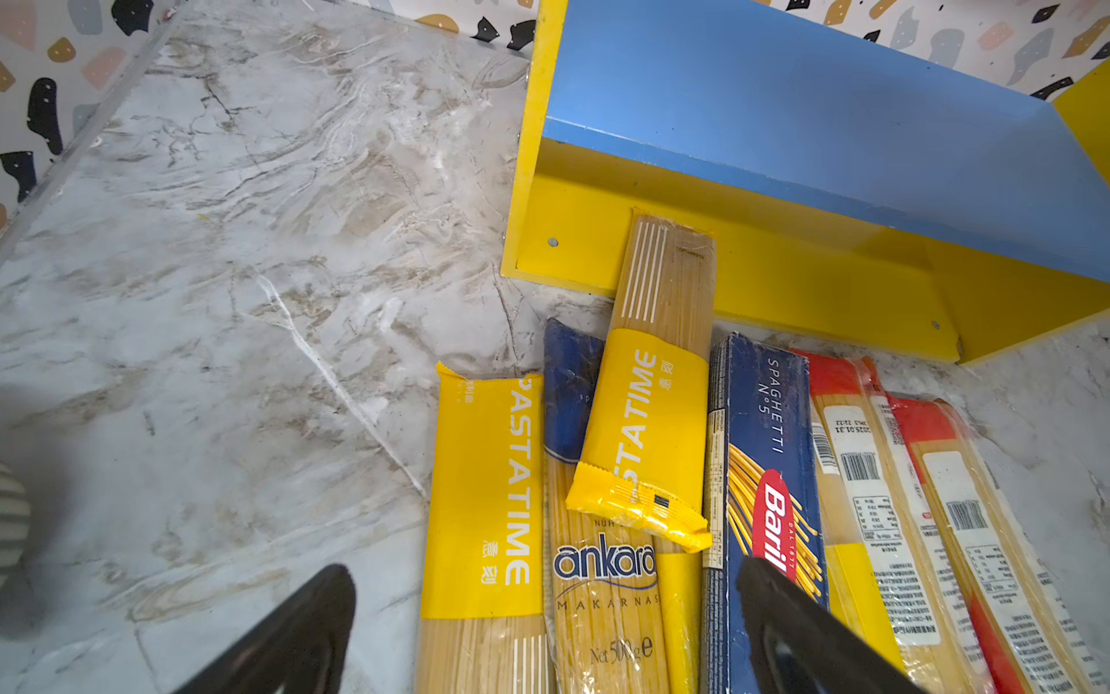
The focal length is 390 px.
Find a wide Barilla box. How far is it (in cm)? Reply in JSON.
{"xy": [761, 509], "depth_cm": 25.1}
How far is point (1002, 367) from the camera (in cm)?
43.6
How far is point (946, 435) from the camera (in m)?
0.341
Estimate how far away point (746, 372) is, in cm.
28.8
